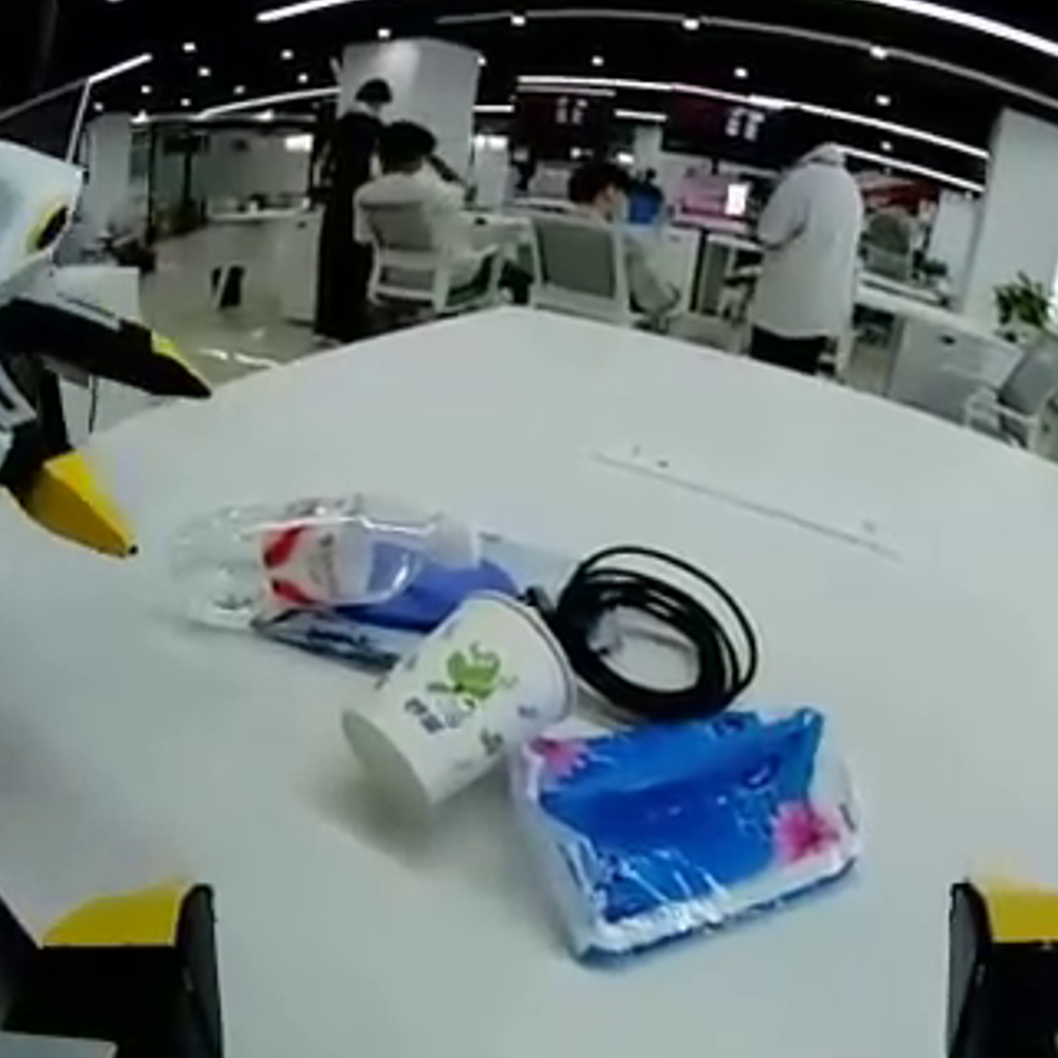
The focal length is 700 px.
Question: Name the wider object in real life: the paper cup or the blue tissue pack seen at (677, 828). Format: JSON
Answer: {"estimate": "blue tissue pack"}

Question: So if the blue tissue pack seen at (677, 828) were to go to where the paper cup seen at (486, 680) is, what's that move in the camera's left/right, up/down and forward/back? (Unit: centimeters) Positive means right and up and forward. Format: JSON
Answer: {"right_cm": -7.6, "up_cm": 5.9, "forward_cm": 0.9}

